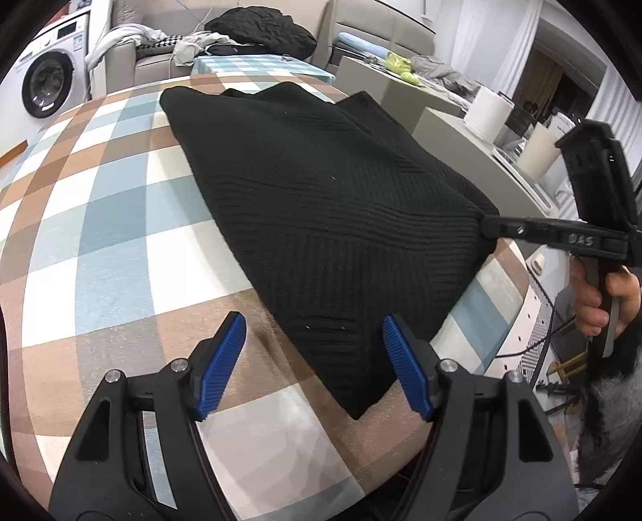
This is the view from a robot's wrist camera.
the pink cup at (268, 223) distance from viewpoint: Not visible
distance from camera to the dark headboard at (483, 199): No dark headboard visible
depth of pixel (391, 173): 22.9 cm
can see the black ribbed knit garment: Yes
